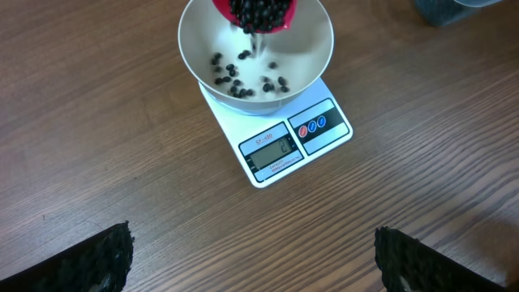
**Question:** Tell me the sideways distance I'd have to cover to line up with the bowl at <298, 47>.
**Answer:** 0.049 m right

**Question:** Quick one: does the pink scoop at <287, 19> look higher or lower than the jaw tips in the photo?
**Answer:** Higher

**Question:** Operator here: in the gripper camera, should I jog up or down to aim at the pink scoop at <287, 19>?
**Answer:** Up

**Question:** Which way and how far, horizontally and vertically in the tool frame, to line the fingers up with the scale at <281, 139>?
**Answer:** 0.027 m right, 0.066 m down

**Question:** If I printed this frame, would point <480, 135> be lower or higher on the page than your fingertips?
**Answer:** Higher

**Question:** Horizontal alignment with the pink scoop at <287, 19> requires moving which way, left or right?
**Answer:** Right

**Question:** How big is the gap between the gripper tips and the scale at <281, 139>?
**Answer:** 0.245 m

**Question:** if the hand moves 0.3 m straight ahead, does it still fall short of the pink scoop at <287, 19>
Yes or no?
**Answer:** No

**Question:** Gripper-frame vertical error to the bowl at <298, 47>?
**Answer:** 0.038 m up

